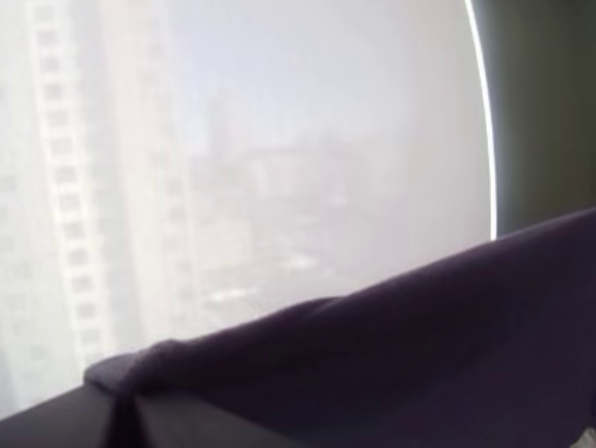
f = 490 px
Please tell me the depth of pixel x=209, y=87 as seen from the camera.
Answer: 789 mm
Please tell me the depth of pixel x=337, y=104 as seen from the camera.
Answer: 943 mm
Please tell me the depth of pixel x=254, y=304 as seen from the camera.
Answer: 882 mm
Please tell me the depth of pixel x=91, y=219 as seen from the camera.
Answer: 698 mm
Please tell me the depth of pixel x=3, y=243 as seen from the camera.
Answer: 623 mm
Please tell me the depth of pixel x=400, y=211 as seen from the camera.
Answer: 1059 mm
